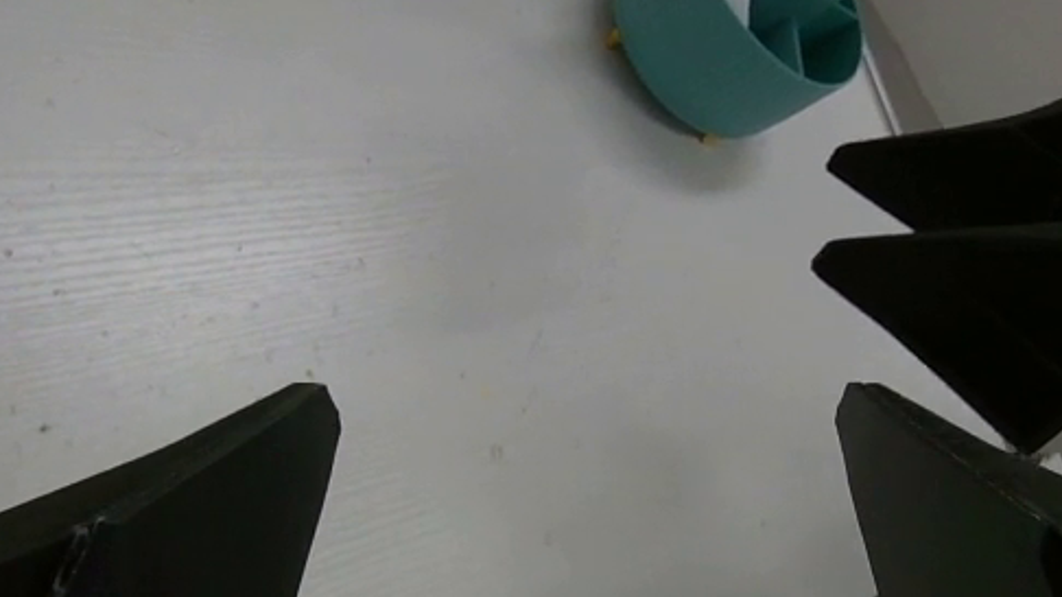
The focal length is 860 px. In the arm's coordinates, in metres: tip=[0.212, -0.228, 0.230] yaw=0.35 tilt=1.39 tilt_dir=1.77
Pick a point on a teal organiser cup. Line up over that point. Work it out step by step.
Teal organiser cup: pixel (730, 77)
Going straight down, the gripper lands at: (220, 560)
Offset right in the image ≈ 0.206 m
Offset up in the image ≈ 0.276 m
Image right, in the arm's axes = (cos(yaw), sin(yaw)) = (cos(0.35), sin(0.35)) = (0.939, 0.343)
Image up, in the arm's axes = (-sin(yaw), cos(yaw)) = (-0.343, 0.939)
Move = offset right × image right + offset up × image up = 0.206 × (0.939, 0.343) + 0.276 × (-0.343, 0.939) = (0.099, 0.330) m
Target = tip + move = (0.212, -0.228) + (0.099, 0.330) = (0.311, 0.102) m
Distance to move = √(0.099² + 0.330²) = 0.345 m
Already lined up (within 0.02 m)? 0.345 ≥ 0.02, so no
